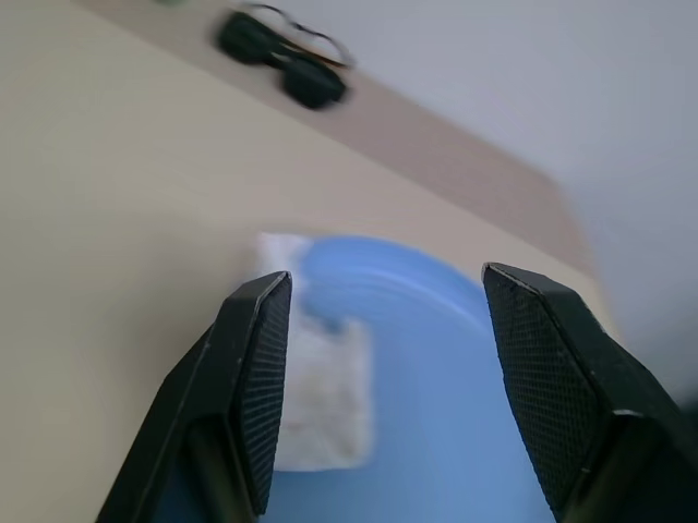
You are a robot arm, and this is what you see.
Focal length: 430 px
Input: what depth is the surface at x=359, y=415 at
Answer in a sentence.
Output: From where the picture was taken, the surface at x=359, y=415 is about 19.0 cm away.
Input: In terms of distance from the camera, does the surface at x=302, y=464 exceed the surface at x=284, y=366?
Output: Yep.
Input: Which has the lower depth value, the surface at x=308, y=39 or the surface at x=585, y=406? Answer in a sentence.
Output: Between the surface at x=308, y=39 and the surface at x=585, y=406, the one closer to the camera is the surface at x=585, y=406.
Input: For this image, determine the depth of the surface at x=380, y=363. Answer in a sentence.
Output: Relative to the camera, the surface at x=380, y=363 sits at a depth of 21.8 cm.
